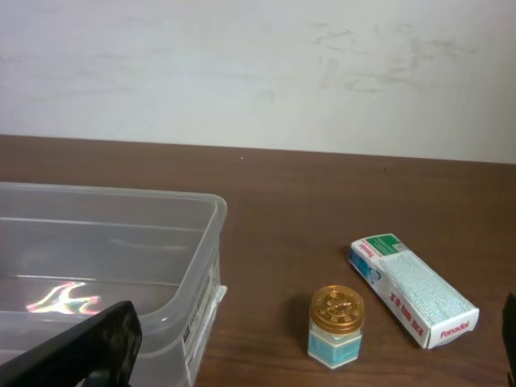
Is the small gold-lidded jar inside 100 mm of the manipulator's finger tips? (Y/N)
N
